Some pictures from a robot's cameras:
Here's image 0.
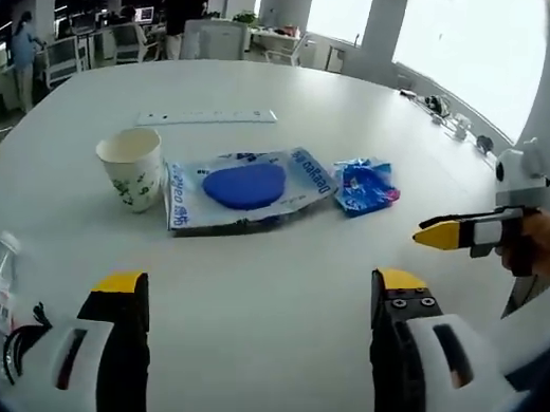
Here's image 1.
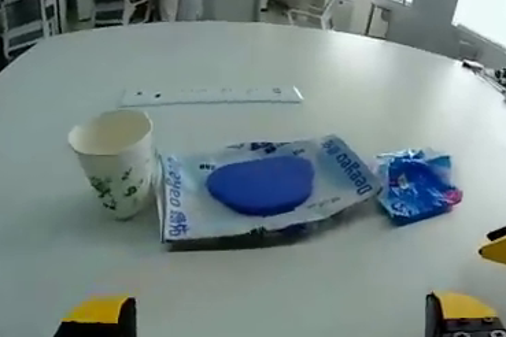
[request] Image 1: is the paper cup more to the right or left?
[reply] Left
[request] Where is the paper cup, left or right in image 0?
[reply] Left
